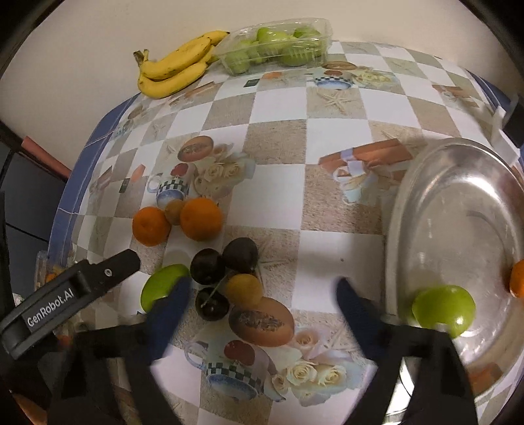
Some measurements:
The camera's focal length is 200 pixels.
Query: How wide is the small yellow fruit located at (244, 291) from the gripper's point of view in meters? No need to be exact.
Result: 0.03 meters
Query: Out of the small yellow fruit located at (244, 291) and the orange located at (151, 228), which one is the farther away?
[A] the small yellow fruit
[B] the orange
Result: [B] the orange
